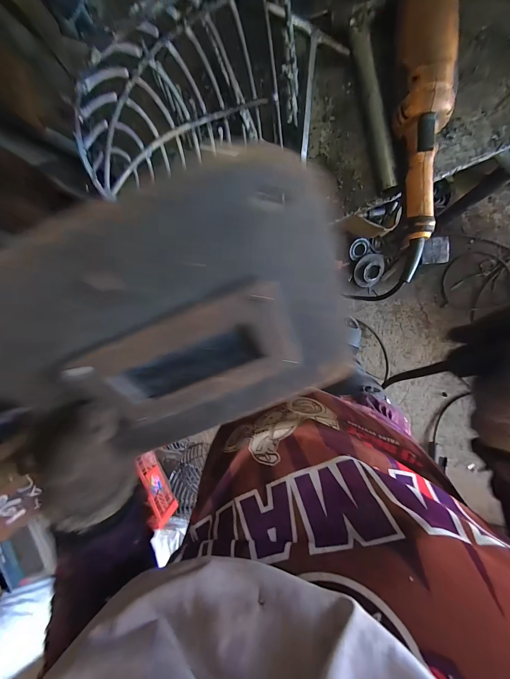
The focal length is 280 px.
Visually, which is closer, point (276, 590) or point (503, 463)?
point (276, 590)

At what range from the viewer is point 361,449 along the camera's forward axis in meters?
0.260

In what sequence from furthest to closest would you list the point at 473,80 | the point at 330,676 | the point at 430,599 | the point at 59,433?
the point at 473,80 > the point at 59,433 > the point at 430,599 > the point at 330,676

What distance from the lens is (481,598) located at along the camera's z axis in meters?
0.141

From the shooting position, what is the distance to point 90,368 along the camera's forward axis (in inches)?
6.55

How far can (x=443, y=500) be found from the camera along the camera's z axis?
228 millimetres

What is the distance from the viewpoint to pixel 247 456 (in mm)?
279

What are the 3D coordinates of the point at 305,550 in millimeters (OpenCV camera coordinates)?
(34, 143, 189)

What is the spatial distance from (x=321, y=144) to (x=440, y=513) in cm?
43.0

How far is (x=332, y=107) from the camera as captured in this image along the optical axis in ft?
1.234

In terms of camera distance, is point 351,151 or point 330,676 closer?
point 330,676

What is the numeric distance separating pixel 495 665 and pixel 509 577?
4.8 cm

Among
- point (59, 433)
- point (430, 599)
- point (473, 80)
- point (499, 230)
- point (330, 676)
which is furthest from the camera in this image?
point (499, 230)

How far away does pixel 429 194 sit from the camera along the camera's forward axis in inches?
12.65

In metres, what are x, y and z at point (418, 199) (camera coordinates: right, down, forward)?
(0.187, -0.161, 0.319)

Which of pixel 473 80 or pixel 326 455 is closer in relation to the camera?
pixel 326 455

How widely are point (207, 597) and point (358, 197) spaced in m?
0.430

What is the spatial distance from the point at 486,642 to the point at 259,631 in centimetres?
10.6

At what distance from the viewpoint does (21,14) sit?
0.579 m

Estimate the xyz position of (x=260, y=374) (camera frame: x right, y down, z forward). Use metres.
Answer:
(0.004, 0.026, 0.206)

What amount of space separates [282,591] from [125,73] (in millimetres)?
394

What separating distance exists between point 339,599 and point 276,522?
8.6 cm

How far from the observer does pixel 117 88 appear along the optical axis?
0.238 meters
